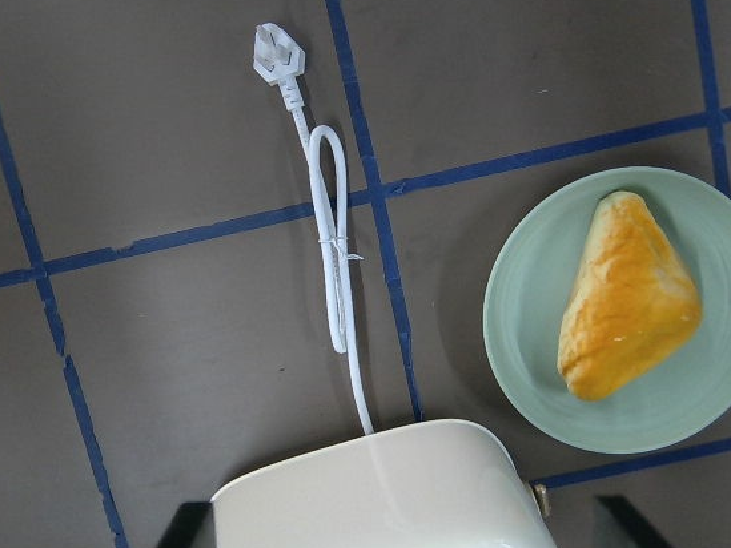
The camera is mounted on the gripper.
(1) Tell me how far into the scene the spot at pixel x=244, y=439 sits, measured from the camera. In mm, please. Return JSON.
Solution: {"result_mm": 452}
(2) Does the spot at pixel x=12, y=309 appear closer to the camera than the spot at pixel x=526, y=516 in this picture? Return JSON.
Solution: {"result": false}
(3) What is the direct line distance between the spot at pixel x=440, y=7 and the spot at pixel x=244, y=439? In mm, please. Return JSON.
Solution: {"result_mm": 333}
(4) How far is the spot at pixel x=276, y=472 from where the picture was taken? In mm, please. Return JSON.
Solution: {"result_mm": 430}
(5) Checking: how far is the spot at pixel x=305, y=431 from my camera right now? In mm, please. Return JSON.
Solution: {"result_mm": 451}
(6) How far is the spot at pixel x=305, y=431 away from the spot at pixel x=215, y=370? In mm, please. Return JSON.
Solution: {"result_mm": 80}
